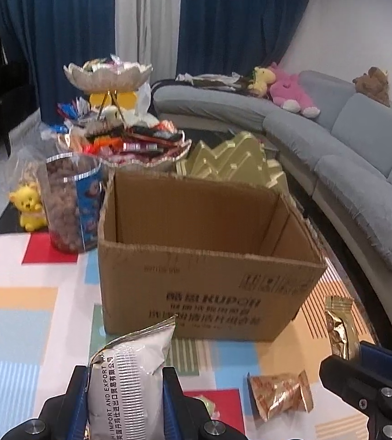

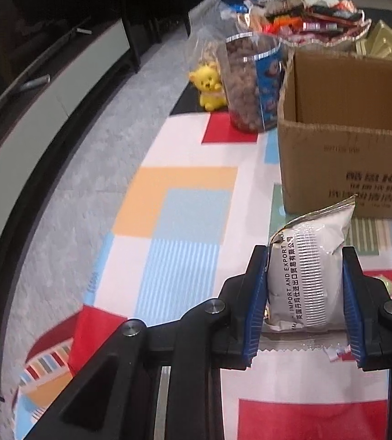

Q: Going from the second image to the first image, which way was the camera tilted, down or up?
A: up
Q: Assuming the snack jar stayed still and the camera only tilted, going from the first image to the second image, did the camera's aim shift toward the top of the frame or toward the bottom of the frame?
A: toward the bottom of the frame
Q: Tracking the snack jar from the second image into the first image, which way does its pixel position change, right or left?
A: left
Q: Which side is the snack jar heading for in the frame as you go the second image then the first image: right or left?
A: left
